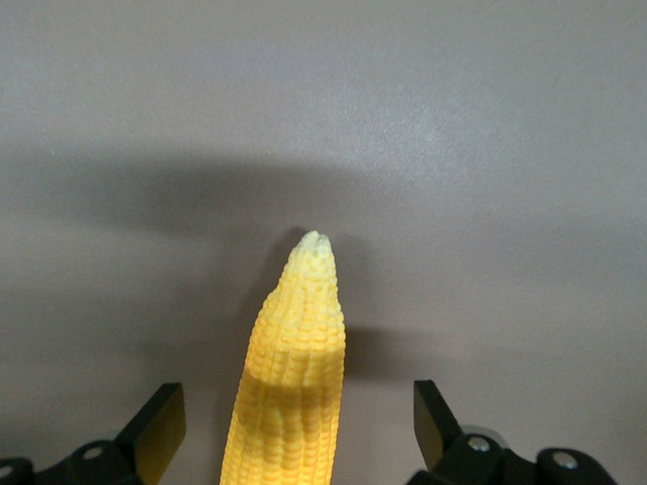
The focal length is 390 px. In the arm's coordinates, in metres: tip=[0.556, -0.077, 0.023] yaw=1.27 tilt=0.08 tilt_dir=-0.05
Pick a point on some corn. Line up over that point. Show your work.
Corn: at (281, 439)
Spot straight below the gripper: (300, 386)
Gap right in the image ≈ -0.007 m
Gap up in the image ≈ -0.013 m
Image right, in the arm's axes = (cos(yaw), sin(yaw)) = (cos(1.27), sin(1.27)) = (0.296, 0.955)
Image up, in the arm's axes = (-sin(yaw), cos(yaw)) = (-0.955, 0.296)
Move = gap right × image right + gap up × image up = -0.007 × (0.296, 0.955) + (-0.013) × (-0.955, 0.296) = (0.010, -0.011) m
New position = tip + move = (0.556, -0.077) + (0.010, -0.011) = (0.566, -0.088) m
Distance to move = √(0.010² + (-0.011)²) = 0.015 m
Already lined up (within 0.02 m)? 0.015 < 0.02, so yes
